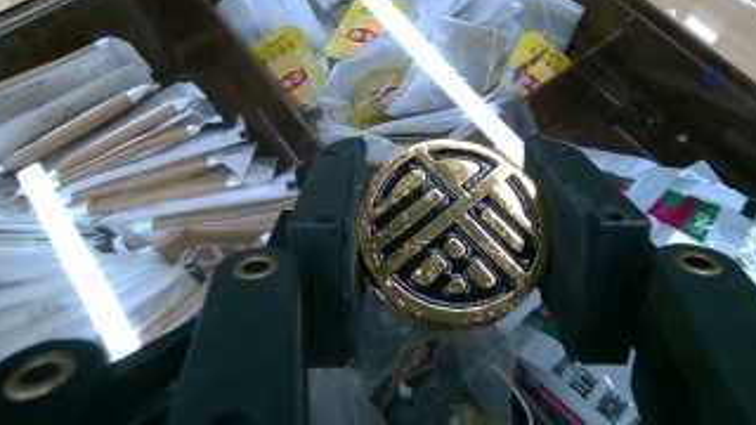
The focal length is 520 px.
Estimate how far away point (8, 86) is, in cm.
17.3
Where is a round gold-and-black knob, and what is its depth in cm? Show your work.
Location: (452, 232)
Edges: (425, 320), (483, 147)
Span in pixels = sqrt((483 - 425)^2 + (320 - 147)^2) = 182 px
Actual span: about 3.1 cm
Depth = focal length * actual span / span in pixels = 520 * 3.1 / 182 = 8.9 cm
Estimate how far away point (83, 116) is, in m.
0.178
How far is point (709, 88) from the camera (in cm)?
18.2
